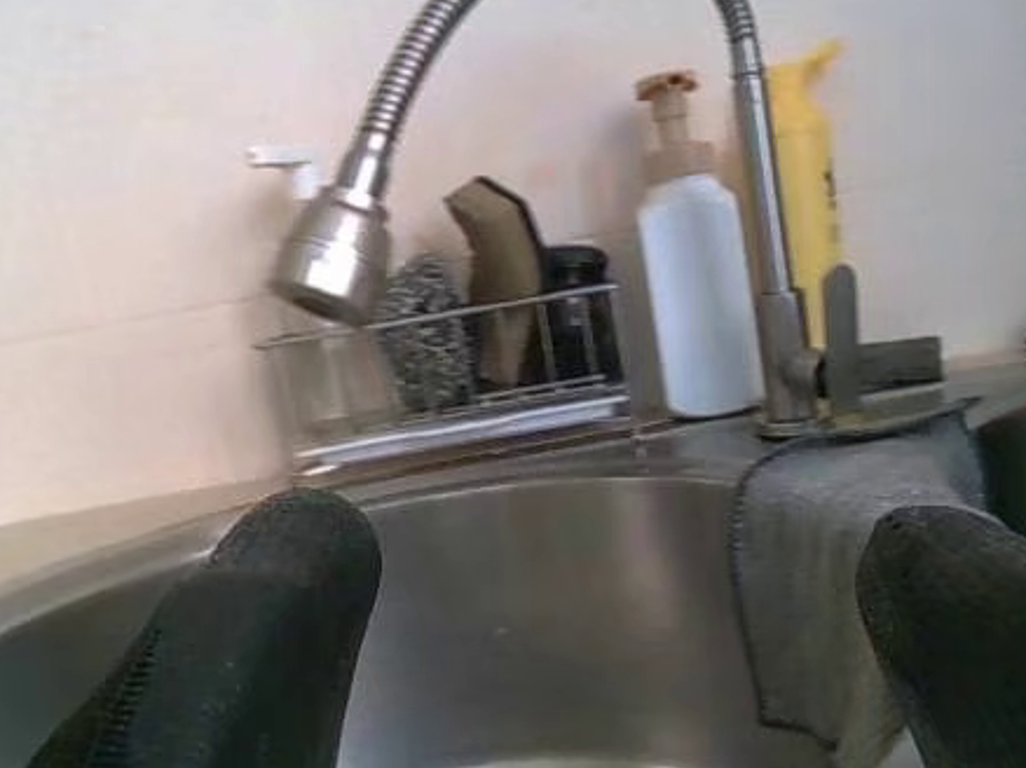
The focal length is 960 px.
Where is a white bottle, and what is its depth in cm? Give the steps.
Pixel: (687, 216)
Opposite edges: (666, 73), (719, 415)
Apparent span = sqrt((719 - 666)^2 + (415 - 73)^2) = 346 px
Actual span ≈ 19.7 cm
Distance from the camera = focal length * actual span / apparent span = 960 * 19.7 / 346 = 54.7 cm
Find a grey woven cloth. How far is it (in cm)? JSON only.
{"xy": [806, 506], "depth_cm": 40.0}
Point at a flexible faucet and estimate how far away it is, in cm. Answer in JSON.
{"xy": [333, 256], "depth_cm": 34.2}
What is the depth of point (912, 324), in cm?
61.3
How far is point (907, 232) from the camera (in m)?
0.602
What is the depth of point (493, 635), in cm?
52.6
